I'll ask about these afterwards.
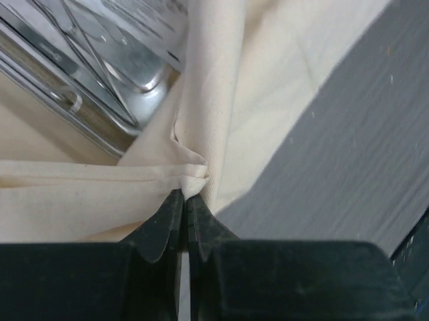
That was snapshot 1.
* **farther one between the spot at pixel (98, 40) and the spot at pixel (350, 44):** spot at pixel (350, 44)
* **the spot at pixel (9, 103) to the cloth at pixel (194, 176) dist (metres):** 0.20
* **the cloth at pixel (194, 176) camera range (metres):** 0.15
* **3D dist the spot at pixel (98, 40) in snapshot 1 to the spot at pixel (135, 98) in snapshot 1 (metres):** 0.06
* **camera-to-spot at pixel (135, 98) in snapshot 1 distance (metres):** 0.26
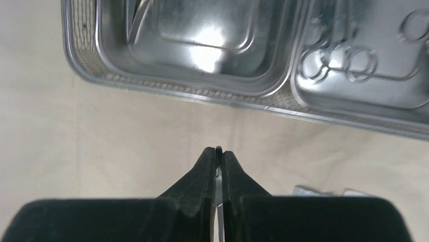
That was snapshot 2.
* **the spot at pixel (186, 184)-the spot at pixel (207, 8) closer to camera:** spot at pixel (186, 184)
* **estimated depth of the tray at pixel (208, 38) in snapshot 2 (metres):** 0.24
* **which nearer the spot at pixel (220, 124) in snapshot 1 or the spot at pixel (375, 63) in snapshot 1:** spot at pixel (220, 124) in snapshot 1
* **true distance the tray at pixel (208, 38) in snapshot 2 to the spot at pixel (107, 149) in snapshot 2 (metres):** 0.16
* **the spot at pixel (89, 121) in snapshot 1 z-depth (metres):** 0.25
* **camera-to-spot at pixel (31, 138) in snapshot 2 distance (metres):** 0.30
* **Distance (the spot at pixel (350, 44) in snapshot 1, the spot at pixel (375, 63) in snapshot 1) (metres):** 0.03
